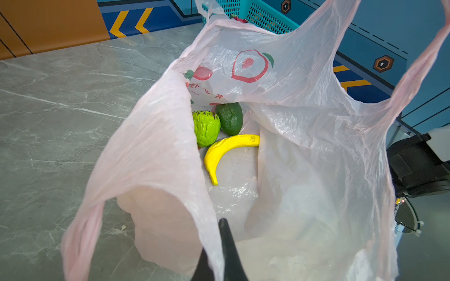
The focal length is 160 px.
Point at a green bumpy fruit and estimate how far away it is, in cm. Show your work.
Position in the image: (207, 121)
Endpoints: (205, 111), (209, 145)
Size in the image = sqrt((209 - 205)^2 + (145 - 111)^2) = 34 px
Physical size: about 6.5 cm
Depth = focal length * physical size / size in the image = 160 * 6.5 / 34 = 30.6 cm
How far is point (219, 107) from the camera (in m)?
0.350
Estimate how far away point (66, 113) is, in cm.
34.5
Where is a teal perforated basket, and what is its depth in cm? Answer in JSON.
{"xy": [255, 11], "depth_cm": 63.0}
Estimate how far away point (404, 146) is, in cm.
27.5
